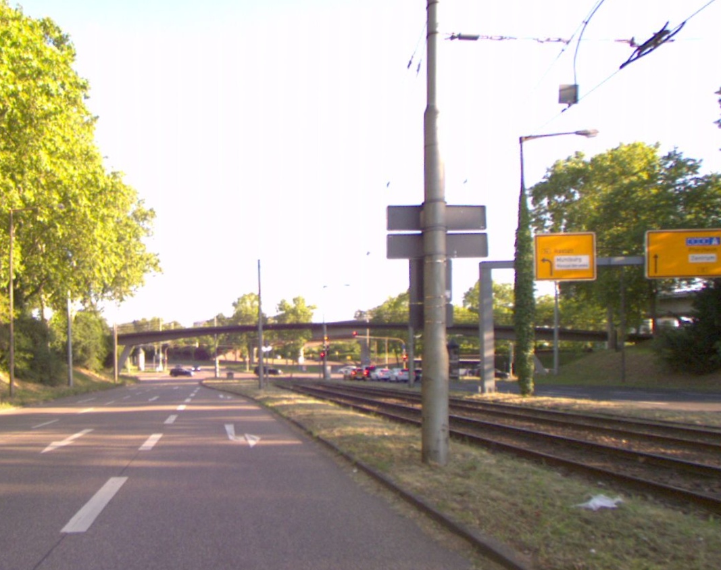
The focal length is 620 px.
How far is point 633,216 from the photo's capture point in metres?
52.1

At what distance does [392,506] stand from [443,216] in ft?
12.6

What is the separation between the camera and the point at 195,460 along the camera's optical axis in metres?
10.4

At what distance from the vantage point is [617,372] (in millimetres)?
53763

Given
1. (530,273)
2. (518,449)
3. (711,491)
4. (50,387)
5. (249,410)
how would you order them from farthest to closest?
(50,387) → (530,273) → (249,410) → (518,449) → (711,491)

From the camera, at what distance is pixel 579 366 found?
61.6 metres

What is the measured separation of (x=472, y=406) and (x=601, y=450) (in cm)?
1200

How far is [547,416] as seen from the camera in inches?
786

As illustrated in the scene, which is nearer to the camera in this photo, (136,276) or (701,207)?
(701,207)

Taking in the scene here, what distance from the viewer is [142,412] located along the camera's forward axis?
22.1 m

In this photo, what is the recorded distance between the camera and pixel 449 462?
9536 mm

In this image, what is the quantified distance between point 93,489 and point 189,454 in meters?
3.51

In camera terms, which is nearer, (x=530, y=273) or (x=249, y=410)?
(x=249, y=410)

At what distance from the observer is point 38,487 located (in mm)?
7742

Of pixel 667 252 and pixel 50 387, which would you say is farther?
pixel 50 387

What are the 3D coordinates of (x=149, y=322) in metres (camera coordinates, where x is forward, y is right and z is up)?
(72.98, -26.56, -4.44)

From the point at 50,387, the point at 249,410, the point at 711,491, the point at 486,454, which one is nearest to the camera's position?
the point at 711,491

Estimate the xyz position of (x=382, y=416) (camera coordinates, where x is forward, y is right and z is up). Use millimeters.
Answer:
(18752, 455, -3962)

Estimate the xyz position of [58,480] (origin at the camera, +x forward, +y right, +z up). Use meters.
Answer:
(8.25, -4.57, -2.91)

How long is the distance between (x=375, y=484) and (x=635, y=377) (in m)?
46.6

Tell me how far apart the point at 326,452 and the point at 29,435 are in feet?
29.0

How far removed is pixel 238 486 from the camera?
8.11 meters

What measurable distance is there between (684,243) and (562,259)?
4.93m
